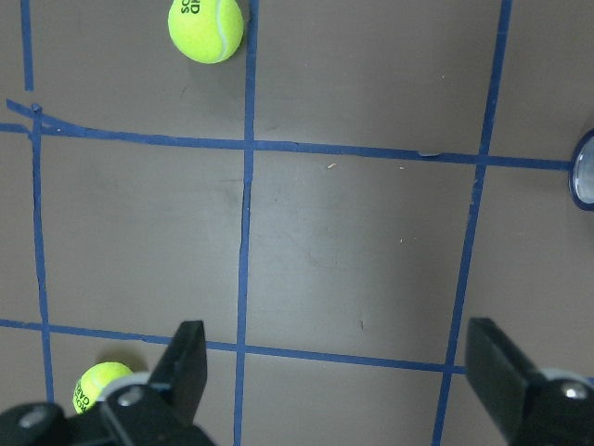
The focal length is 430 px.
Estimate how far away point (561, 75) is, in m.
0.411
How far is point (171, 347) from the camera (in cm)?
12.4
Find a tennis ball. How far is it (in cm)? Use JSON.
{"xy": [205, 27], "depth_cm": 36.9}
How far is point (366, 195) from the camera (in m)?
0.452
